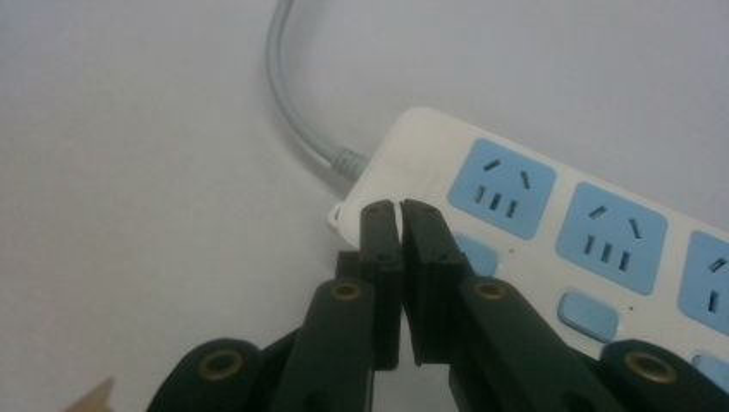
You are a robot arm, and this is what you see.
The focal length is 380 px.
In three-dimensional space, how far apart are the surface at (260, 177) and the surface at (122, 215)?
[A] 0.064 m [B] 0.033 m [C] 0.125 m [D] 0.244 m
A

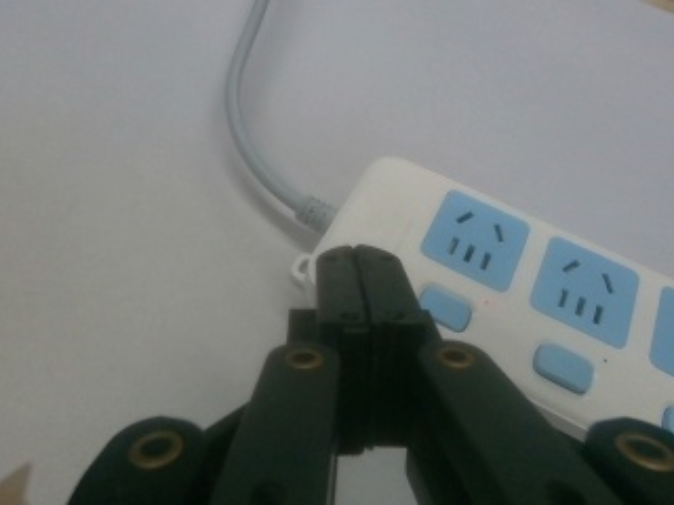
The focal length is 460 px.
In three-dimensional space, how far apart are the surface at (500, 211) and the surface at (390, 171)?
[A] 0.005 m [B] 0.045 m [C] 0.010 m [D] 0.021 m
B

